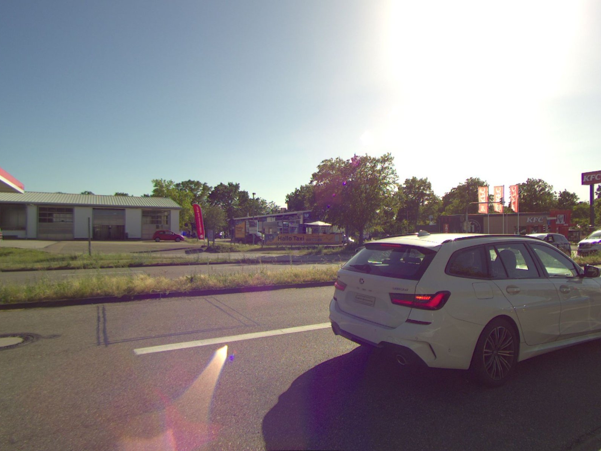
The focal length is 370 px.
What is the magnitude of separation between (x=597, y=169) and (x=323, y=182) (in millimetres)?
76645

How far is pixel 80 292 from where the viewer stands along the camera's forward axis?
7518 millimetres

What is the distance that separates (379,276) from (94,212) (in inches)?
2173

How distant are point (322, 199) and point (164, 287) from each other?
2327 centimetres

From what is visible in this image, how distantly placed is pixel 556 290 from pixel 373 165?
29948mm

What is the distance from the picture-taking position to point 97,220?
167ft

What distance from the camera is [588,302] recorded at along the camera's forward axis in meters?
4.42

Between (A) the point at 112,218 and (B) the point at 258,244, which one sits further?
(A) the point at 112,218

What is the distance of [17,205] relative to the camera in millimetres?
46540

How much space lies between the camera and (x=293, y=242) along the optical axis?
35607 millimetres

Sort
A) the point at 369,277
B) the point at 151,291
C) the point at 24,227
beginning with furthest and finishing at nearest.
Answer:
1. the point at 24,227
2. the point at 151,291
3. the point at 369,277

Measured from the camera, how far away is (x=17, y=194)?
163 feet

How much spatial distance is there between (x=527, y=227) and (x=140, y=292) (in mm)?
80319

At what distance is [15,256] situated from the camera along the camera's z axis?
20676mm

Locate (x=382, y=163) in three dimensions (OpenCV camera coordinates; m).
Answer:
(7.55, -5.42, 33.64)

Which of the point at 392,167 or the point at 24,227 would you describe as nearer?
the point at 392,167

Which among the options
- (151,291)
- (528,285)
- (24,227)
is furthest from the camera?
(24,227)

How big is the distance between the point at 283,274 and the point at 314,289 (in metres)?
1.18

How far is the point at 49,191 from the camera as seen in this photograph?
179 ft

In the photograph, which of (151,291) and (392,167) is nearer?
(151,291)

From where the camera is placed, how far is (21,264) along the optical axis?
17.3 meters

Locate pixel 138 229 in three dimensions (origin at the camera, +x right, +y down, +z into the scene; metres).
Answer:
(-22.96, 0.59, 53.01)

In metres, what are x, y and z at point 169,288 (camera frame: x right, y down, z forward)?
(-2.88, 1.34, 8.24)
